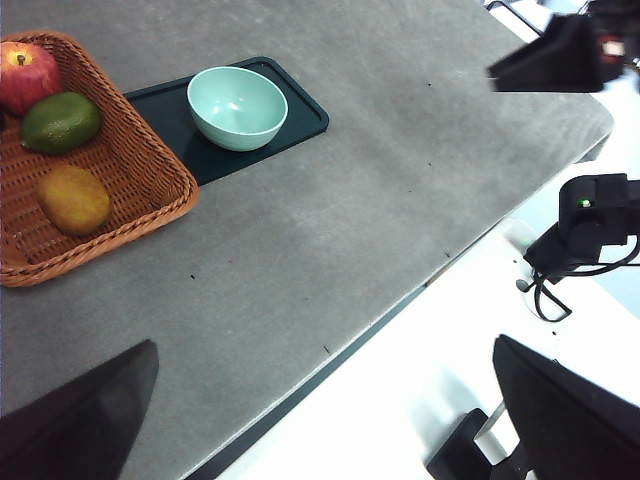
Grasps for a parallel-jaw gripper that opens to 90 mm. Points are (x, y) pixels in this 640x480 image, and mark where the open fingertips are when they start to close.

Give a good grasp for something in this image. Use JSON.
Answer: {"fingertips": [[247, 132], [257, 162]]}

